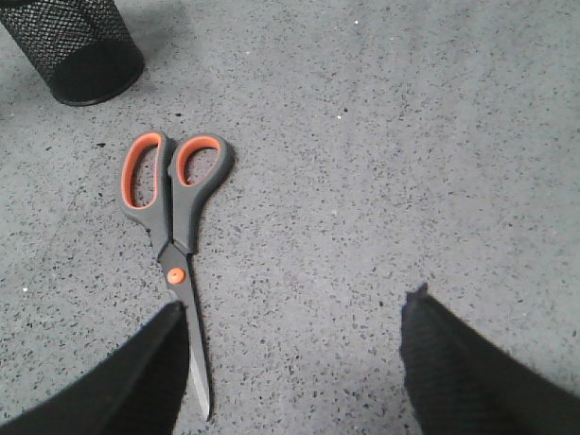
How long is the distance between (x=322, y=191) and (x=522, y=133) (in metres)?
0.14

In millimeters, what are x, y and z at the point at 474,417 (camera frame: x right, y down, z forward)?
(30, 32, 75)

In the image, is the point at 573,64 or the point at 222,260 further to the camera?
the point at 573,64

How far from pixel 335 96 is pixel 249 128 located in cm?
7.0

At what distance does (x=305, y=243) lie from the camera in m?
0.28

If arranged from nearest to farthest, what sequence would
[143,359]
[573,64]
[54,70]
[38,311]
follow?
1. [143,359]
2. [38,311]
3. [573,64]
4. [54,70]

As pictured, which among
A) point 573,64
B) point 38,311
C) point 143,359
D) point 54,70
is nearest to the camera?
point 143,359

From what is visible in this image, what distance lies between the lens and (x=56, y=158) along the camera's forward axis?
0.35 meters

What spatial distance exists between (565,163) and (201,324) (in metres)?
0.24

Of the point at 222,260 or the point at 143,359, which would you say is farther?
the point at 222,260

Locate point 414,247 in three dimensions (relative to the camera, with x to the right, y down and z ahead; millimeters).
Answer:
(73, 17, 269)

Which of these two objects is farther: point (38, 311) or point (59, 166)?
point (59, 166)

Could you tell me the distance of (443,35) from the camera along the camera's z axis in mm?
372

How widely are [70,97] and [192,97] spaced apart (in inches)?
3.99

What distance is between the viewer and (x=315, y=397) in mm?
232

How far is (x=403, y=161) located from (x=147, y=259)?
0.580 feet

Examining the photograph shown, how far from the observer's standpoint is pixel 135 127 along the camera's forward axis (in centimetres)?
36.4

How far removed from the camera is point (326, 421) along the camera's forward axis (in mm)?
226

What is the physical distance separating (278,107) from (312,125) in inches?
1.36

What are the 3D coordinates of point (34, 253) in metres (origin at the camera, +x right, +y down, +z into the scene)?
(-0.166, 0.024, 0.307)

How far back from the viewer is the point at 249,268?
27.8cm

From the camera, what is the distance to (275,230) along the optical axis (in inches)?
11.43

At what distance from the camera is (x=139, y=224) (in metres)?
0.31
